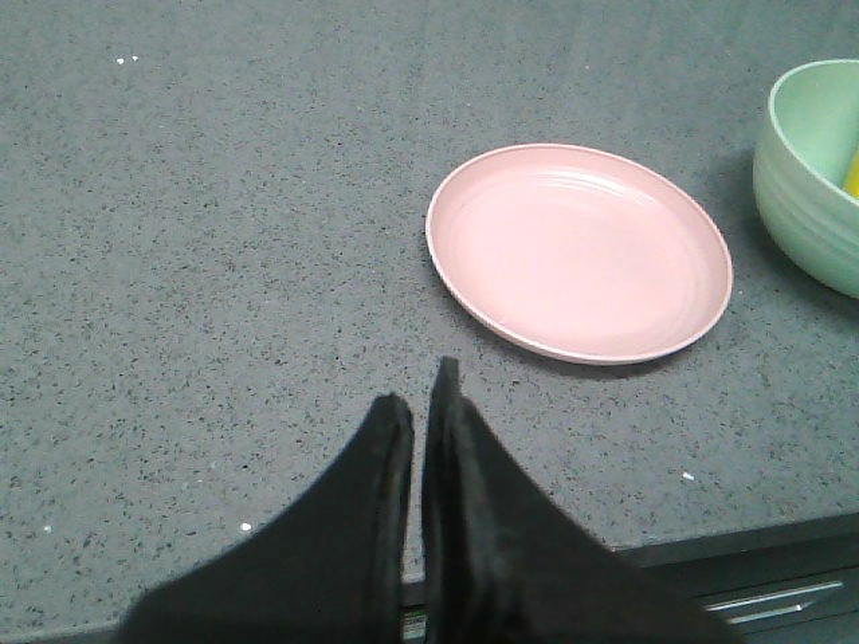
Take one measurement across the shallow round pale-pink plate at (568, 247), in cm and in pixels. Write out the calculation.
True size ≈ 19.2 cm
Edge pixels: (428, 211), (727, 297)
Size in pixels = √((727 − 428)² + (297 − 211)²) = 311 px
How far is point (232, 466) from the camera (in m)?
0.333
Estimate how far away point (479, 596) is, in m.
0.070
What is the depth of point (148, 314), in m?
0.392
